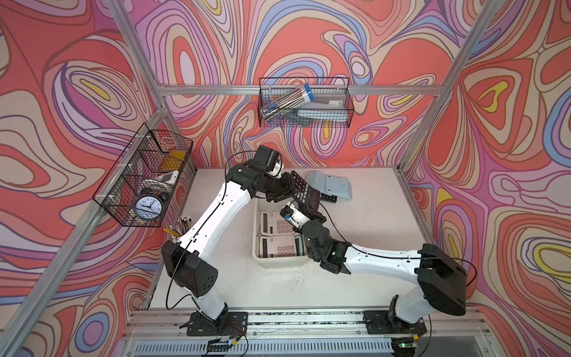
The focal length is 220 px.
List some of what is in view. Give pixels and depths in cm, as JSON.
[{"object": "yellow item in basket", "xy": [173, 162], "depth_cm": 79.6}, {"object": "white device in basket", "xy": [170, 177], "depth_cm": 74.1}, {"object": "aluminium base rail", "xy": [270, 333], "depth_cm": 73.5}, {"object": "grey white box in basket", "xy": [324, 106], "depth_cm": 89.9}, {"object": "clear tube of pencils", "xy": [296, 98], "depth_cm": 79.9}, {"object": "black alarm clock", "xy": [150, 206], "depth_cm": 68.7}]
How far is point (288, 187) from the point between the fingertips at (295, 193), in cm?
10.8
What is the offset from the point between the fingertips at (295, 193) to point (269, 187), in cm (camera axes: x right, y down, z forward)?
-7.8, -2.1, -13.7
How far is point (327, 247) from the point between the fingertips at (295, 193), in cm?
22.7
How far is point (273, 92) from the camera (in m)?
0.90
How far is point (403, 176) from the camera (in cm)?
124.8
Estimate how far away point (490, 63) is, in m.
0.72
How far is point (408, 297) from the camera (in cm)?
58.9
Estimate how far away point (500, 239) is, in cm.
68.5
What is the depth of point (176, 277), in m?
0.47
